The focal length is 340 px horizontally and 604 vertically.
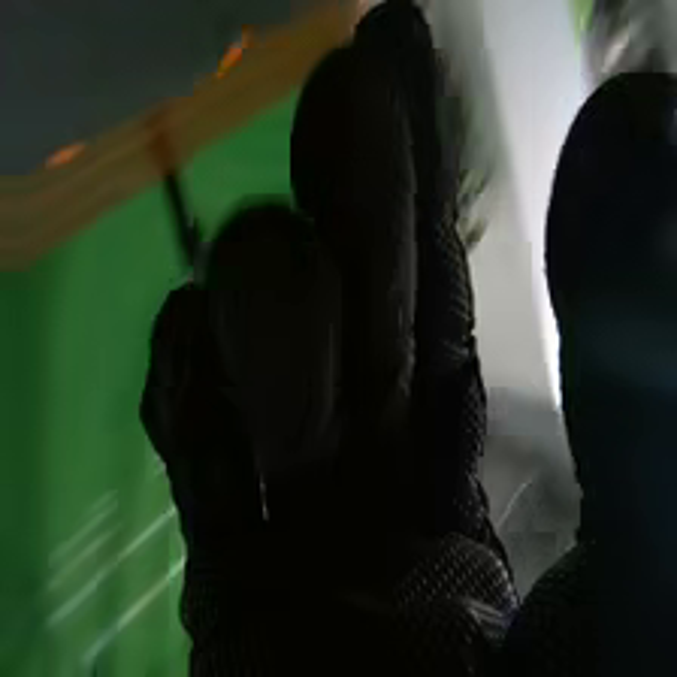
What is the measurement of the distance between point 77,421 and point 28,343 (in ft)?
0.636

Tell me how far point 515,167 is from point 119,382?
8.104ft

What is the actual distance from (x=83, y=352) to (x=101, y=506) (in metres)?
0.296

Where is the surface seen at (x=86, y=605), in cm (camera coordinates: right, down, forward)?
(-84.1, 50.0, 111.3)

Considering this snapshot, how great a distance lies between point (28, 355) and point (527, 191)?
2704mm

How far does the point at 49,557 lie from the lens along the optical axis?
1078 millimetres

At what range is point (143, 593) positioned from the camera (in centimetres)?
117.5

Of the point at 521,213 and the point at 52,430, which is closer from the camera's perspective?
the point at 52,430

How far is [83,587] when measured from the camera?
111.1 centimetres

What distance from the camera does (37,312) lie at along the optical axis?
1.084 metres

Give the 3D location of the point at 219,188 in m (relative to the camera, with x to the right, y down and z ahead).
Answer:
(-0.425, -0.287, 1.180)

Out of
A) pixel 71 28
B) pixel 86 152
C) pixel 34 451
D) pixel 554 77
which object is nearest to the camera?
pixel 71 28

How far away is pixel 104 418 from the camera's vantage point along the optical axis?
44.99 inches

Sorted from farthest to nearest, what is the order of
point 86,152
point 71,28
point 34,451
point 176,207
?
point 34,451 > point 176,207 > point 86,152 > point 71,28

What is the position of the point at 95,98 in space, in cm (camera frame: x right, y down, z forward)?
(-18.1, -9.8, 24.8)

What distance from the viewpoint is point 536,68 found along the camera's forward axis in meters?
2.211

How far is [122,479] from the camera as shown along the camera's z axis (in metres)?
1.158

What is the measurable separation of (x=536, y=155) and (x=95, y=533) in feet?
8.721

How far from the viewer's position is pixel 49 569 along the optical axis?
1.077m

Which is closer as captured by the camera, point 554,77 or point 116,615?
point 116,615

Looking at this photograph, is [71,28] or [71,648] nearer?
[71,28]

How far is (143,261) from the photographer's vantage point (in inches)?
46.94

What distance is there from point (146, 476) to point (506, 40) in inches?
100.74
